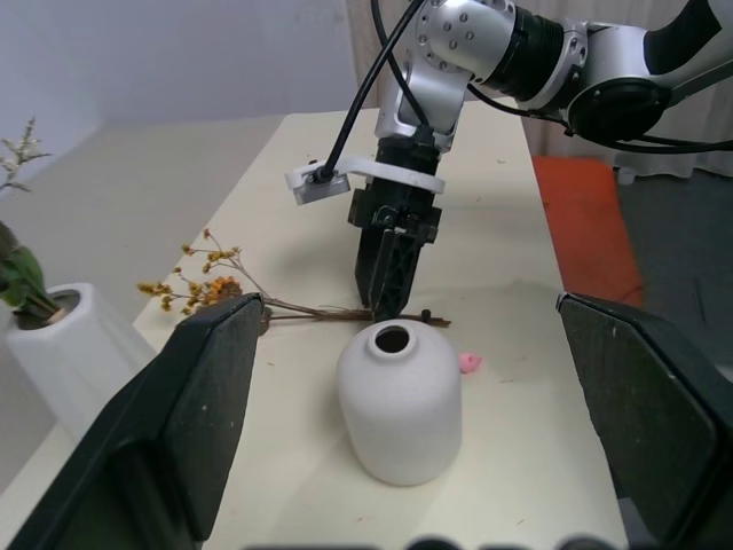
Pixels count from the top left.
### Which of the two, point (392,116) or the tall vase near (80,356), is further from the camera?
Looks like point (392,116).

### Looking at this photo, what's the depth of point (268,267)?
The depth is 447 mm.

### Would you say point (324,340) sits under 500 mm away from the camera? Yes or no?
Yes

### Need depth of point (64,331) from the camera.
About 207 mm from the camera.

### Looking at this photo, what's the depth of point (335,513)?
I'd say 262 mm.

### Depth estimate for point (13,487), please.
About 302 mm from the camera.

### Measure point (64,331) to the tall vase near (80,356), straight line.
Around 15 mm, point to point.

